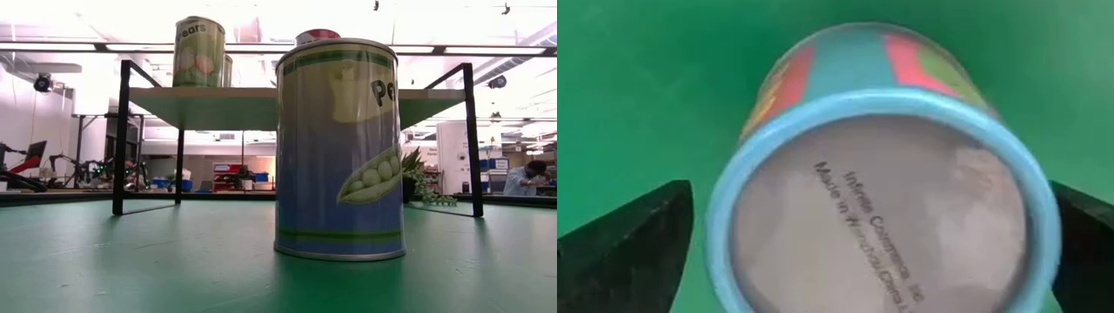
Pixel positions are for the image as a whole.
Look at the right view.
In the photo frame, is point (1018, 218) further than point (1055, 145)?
No

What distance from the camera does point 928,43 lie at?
0.130 metres

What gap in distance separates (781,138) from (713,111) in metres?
0.068

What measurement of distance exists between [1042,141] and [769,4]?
0.090 meters

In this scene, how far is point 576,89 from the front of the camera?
5.71 inches

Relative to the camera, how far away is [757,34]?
13.6 centimetres

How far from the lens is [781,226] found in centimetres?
9.5

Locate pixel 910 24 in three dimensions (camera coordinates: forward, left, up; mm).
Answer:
(133, -21, 36)

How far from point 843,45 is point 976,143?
0.044 m

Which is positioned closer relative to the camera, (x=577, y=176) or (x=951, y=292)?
(x=951, y=292)

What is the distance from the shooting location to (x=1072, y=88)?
141 millimetres

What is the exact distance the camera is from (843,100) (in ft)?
0.273

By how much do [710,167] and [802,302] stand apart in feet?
0.221

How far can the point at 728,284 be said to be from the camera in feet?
0.318

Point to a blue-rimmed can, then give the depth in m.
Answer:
[885, 230], 0.095 m

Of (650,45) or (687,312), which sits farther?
(687,312)

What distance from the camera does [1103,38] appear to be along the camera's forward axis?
0.133 m

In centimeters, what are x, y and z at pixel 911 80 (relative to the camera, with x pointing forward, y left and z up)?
(8.8, -1.4, 1.4)
